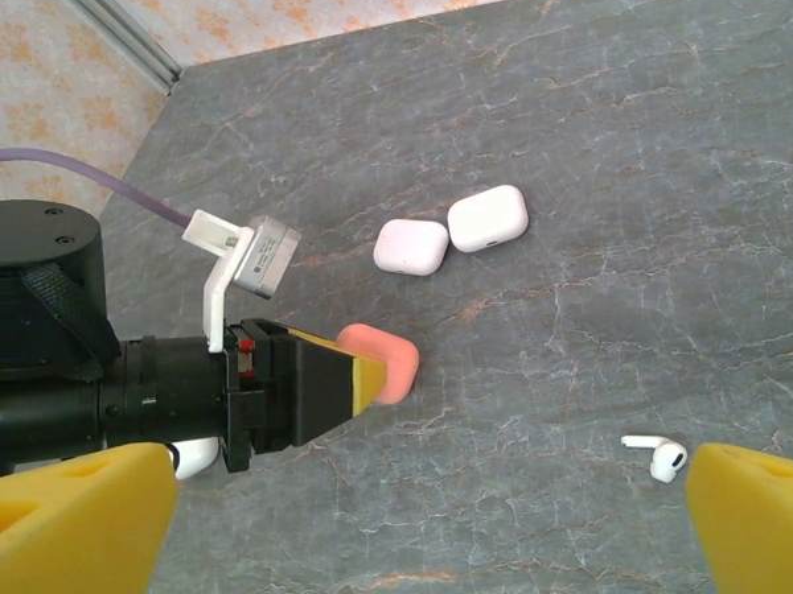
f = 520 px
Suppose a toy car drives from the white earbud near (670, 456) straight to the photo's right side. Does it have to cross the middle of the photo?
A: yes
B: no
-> B
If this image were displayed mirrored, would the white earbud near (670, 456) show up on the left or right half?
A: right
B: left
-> B
